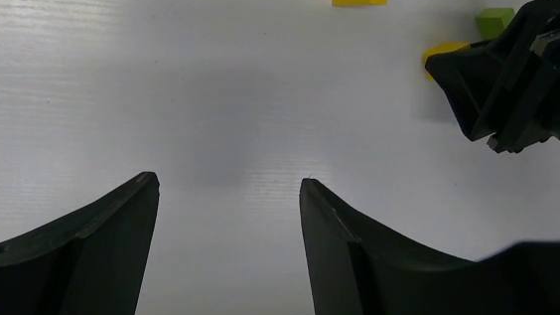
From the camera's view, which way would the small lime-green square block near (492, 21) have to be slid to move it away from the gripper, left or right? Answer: Right
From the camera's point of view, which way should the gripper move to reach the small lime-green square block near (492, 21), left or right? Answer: Right
